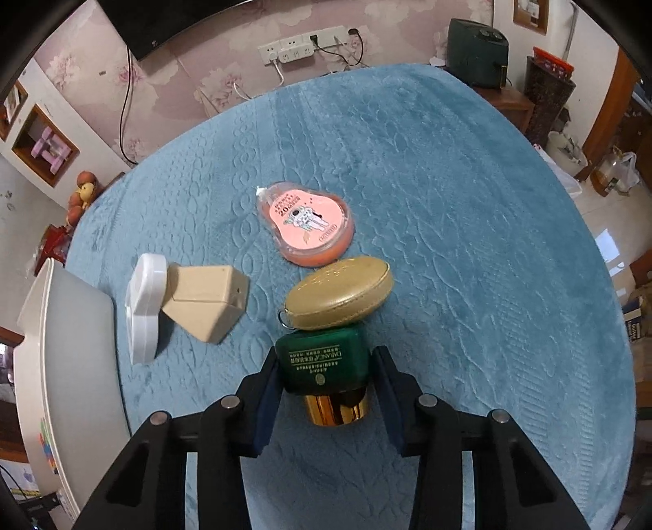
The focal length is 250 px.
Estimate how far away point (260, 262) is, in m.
0.160
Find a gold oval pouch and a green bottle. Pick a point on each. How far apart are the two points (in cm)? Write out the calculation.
Gold oval pouch: at (340, 295), depth ≈ 9.4 cm
Green bottle: at (322, 362), depth ≈ 9.2 cm
Offset across the image ≈ 2.6 cm
Depth offset = 9.4 - 9.2 = 0.2 cm
Distance = √(offset across the image² + depth offset²) = √(2.6² + 0.2²) = 2.6 cm
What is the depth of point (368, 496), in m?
0.101
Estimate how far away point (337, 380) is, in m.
0.091
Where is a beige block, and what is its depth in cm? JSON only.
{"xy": [208, 301], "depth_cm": 13.2}
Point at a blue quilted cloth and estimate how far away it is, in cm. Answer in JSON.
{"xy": [448, 171], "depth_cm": 15.6}
